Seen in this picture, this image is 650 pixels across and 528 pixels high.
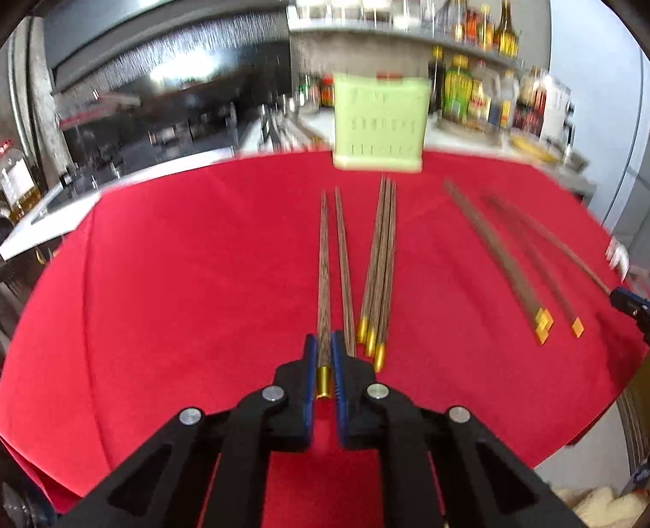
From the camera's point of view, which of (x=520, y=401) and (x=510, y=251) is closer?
(x=520, y=401)

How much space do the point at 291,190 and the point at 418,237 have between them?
167 mm

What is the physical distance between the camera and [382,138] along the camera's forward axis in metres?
0.353

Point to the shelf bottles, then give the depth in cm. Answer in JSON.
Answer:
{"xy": [471, 93], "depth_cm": 68.2}

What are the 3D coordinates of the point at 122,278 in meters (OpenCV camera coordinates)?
(-0.218, 0.012, 0.223)

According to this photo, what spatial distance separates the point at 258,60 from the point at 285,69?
0.093 meters

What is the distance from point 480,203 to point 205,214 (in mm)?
361

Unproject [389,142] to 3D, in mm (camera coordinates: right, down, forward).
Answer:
(96, -182, 357)

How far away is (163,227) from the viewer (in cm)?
28.4

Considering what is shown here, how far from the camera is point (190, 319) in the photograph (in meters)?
0.190

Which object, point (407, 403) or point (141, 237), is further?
point (141, 237)

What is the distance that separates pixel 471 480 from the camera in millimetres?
38

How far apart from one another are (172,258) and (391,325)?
0.727ft

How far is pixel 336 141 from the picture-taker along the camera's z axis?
0.373 m

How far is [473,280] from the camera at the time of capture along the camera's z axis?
21.5cm

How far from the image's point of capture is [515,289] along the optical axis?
204mm

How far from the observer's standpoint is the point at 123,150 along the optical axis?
631mm

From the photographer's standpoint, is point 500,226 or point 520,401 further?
point 500,226
